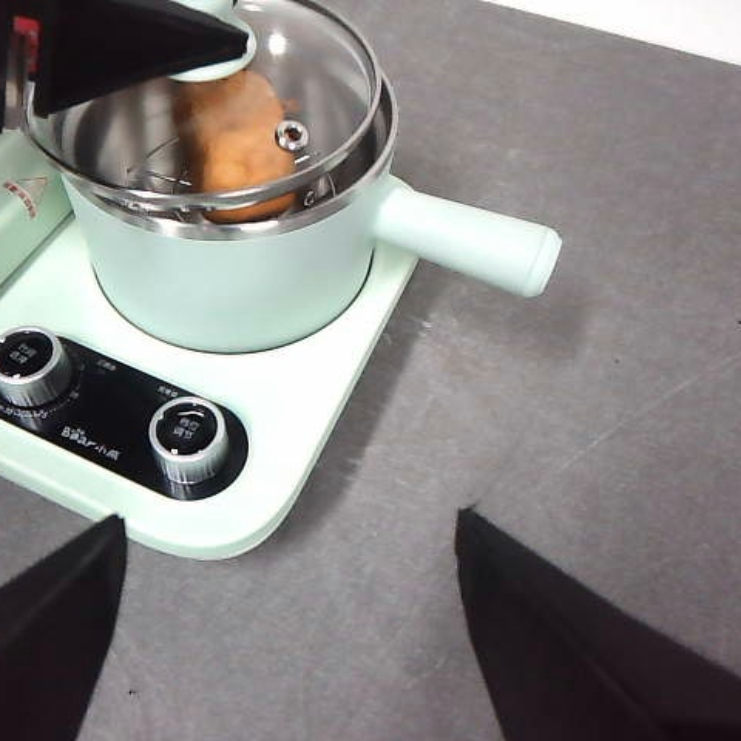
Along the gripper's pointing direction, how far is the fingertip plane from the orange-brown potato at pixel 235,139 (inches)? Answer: roughly 8.8 inches
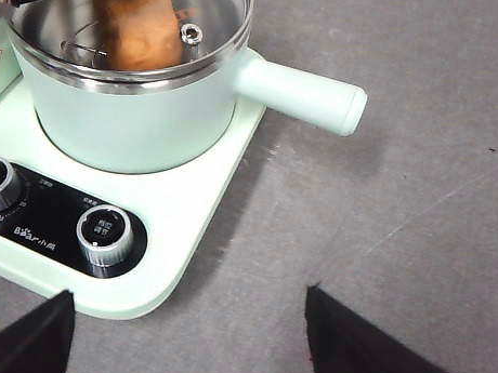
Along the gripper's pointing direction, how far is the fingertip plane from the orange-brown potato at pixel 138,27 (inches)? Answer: roughly 8.6 inches
